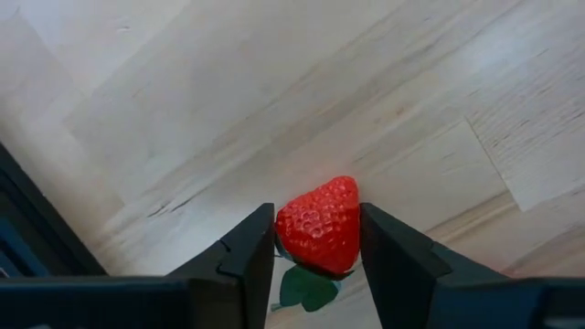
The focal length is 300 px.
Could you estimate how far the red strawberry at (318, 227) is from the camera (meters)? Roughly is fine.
0.10 m
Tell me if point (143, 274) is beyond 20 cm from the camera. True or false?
false
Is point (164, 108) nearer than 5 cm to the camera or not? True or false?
false
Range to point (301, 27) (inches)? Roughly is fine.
4 in
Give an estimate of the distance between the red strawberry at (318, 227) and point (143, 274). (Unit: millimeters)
98 mm
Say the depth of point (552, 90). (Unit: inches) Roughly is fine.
4 in
